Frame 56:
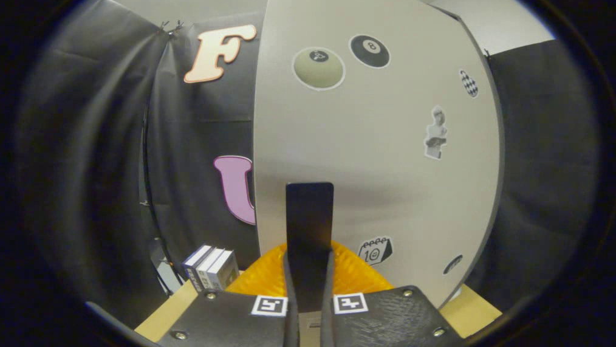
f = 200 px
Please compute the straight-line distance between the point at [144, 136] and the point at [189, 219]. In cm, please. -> 36.6 cm.
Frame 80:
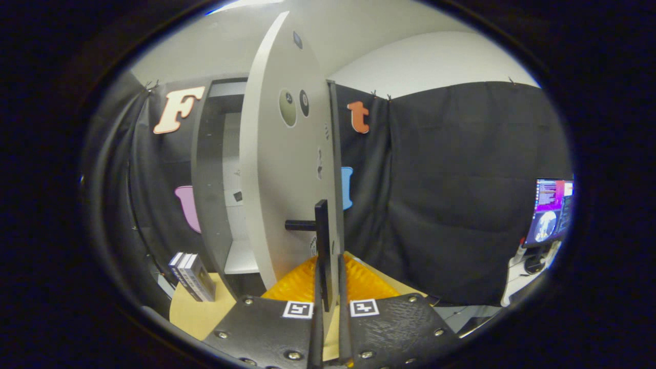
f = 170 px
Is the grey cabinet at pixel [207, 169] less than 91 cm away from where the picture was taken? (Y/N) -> Y.
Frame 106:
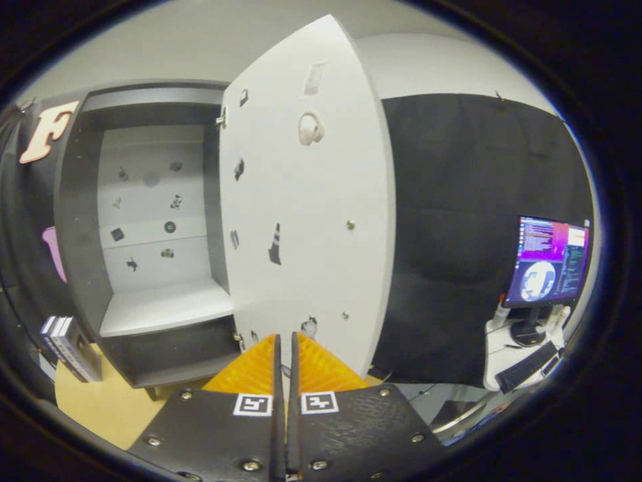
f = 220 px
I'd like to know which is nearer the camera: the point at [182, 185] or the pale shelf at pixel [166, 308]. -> The pale shelf at pixel [166, 308].
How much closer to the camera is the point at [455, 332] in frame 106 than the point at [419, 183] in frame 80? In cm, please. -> 23.6 cm.
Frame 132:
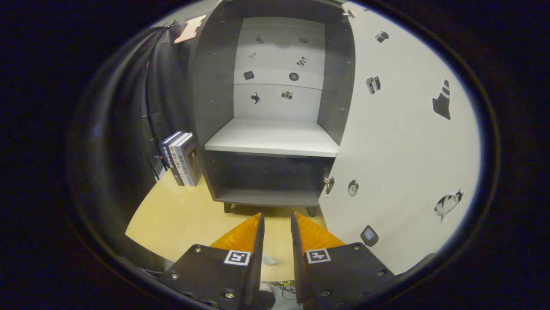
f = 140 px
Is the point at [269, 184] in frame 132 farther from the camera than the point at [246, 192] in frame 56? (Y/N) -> N.
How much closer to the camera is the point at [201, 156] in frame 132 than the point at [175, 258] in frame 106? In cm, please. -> 26.5 cm.
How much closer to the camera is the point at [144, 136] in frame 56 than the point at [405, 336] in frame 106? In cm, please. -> 60.7 cm.
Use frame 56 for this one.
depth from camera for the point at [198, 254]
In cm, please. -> 47.4 cm.
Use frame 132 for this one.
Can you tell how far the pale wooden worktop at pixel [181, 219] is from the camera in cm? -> 38.9 cm.
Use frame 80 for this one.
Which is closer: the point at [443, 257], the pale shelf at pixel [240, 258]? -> The pale shelf at pixel [240, 258].
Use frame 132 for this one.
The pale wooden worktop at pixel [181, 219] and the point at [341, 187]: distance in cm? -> 54.5 cm.
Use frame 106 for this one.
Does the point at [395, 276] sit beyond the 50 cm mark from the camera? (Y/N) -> Y.
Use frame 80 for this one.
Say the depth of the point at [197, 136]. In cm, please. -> 28.2 cm.
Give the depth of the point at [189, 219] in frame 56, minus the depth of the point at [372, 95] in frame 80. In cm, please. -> -67.0 cm.
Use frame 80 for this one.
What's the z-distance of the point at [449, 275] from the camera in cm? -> 86.1 cm.
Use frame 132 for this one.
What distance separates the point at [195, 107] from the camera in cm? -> 24.9 cm.
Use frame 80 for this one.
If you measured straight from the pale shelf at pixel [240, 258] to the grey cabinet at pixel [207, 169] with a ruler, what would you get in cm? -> 32.6 cm.
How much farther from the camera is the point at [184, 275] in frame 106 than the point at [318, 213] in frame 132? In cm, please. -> 11.4 cm.
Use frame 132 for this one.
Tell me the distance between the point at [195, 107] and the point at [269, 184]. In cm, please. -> 34.3 cm.
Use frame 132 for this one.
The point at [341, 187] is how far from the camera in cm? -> 28.7 cm.
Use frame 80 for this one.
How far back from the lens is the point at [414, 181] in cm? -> 117.2 cm.
